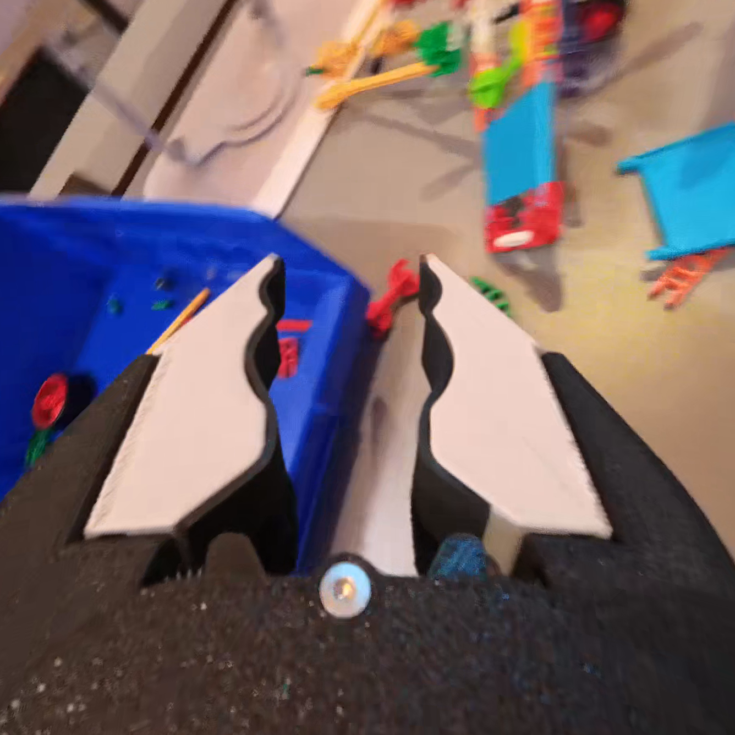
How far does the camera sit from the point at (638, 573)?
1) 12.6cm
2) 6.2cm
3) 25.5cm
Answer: 2
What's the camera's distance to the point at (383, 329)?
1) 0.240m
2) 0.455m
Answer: 1
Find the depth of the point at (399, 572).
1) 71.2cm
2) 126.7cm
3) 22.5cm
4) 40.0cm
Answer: 3
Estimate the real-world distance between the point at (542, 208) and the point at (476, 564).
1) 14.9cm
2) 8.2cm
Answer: 1
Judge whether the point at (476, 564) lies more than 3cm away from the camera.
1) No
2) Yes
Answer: 2
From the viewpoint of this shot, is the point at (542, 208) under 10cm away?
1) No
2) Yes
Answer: 1
